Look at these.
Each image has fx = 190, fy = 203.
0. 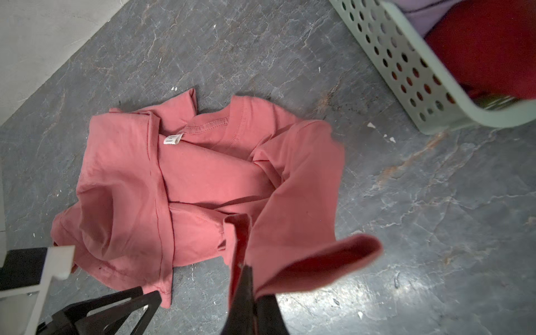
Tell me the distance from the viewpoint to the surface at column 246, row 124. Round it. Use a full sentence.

The surface at column 246, row 124 lies at roughly 24 centimeters from the camera.

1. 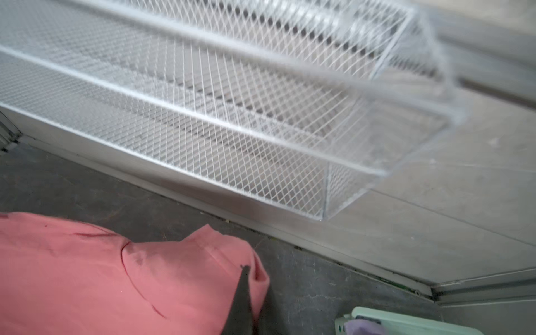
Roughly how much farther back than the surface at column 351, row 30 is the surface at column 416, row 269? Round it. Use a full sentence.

The additional distance from the camera to the surface at column 416, row 269, beyond the surface at column 351, row 30, is 28 centimeters.

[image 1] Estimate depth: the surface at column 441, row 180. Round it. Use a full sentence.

The camera is separated from the surface at column 441, row 180 by 25 centimeters.

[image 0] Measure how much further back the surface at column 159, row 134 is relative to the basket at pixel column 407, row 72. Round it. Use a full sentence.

Seen from the camera, the surface at column 159, row 134 lies further off than the basket at pixel column 407, row 72 by about 13 centimeters.

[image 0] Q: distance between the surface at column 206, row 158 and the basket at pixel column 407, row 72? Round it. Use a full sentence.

From the surface at column 206, row 158 to the basket at pixel column 407, row 72 it is 22 centimeters.

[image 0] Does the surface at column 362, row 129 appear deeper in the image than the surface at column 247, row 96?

No

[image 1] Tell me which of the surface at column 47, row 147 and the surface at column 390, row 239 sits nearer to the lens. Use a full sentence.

Looking at the surface at column 47, row 147 and the surface at column 390, row 239, what sits nearer the lens is the surface at column 390, row 239.

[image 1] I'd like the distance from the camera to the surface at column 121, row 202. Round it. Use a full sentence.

Measured from the camera, the surface at column 121, row 202 is 45 centimeters away.

